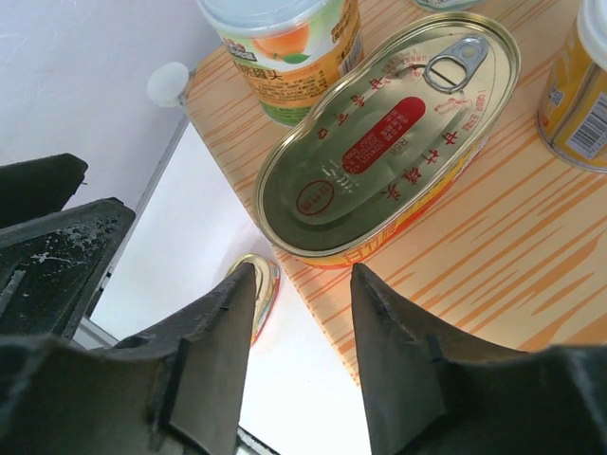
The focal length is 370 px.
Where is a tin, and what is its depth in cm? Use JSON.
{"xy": [384, 144], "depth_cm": 17.6}
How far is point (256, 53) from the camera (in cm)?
17.8
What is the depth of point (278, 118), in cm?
23.3
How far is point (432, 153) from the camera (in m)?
0.168
